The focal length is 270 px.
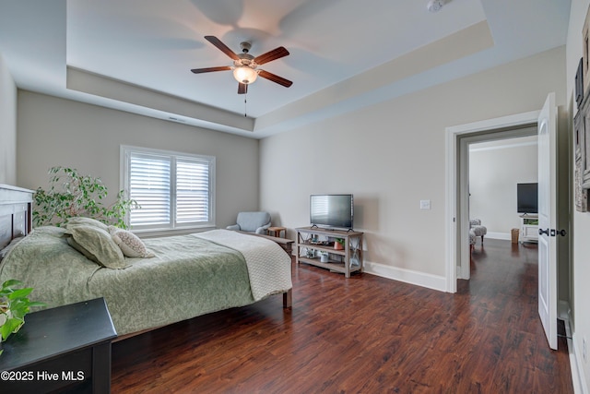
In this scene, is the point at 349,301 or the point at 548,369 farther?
the point at 349,301

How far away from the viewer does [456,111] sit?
332 cm

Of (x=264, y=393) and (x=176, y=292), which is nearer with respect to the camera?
(x=264, y=393)

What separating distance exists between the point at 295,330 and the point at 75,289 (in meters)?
1.69

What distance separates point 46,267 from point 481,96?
434cm

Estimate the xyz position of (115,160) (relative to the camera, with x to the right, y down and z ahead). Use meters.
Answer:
(-2.92, -0.60, 4.35)

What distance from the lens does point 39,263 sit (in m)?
1.67

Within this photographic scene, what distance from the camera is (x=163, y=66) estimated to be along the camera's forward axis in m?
3.43

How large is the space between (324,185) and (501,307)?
9.70 ft

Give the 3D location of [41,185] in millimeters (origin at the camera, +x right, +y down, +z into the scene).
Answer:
(-3504, -153, 3699)

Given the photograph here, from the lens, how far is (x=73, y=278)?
1727 millimetres

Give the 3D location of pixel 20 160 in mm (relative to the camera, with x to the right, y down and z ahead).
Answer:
(-3645, -490, 3551)

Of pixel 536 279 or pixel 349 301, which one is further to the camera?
pixel 536 279

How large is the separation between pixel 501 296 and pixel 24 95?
6595mm

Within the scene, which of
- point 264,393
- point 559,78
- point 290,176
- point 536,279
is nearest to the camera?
point 264,393

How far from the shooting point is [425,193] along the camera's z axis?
3582 mm

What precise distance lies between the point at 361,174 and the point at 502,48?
2.23 m

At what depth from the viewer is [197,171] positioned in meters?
5.36

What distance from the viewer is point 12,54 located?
262 centimetres

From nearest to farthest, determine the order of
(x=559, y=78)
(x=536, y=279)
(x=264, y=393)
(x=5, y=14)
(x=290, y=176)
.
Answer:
(x=264, y=393)
(x=5, y=14)
(x=559, y=78)
(x=536, y=279)
(x=290, y=176)

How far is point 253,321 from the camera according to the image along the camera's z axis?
8.53 feet

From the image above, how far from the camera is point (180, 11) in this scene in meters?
2.43

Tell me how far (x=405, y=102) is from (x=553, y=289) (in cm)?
271
